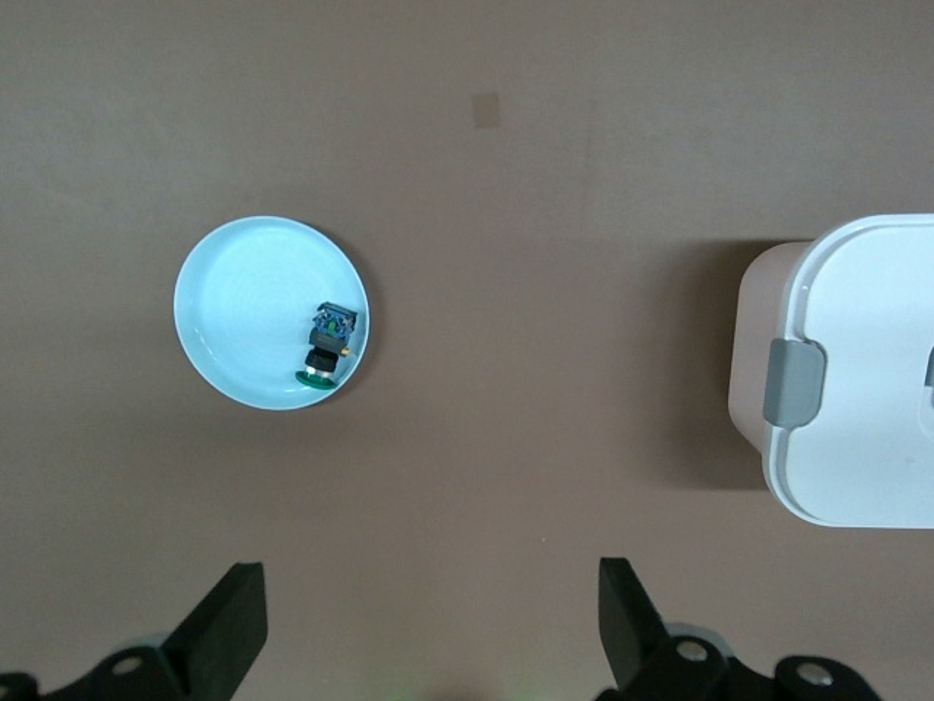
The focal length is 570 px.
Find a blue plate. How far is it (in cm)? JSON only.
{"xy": [251, 288], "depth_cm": 54.6}
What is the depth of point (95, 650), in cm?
63.8
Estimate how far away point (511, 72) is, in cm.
50.6
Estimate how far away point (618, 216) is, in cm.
53.3
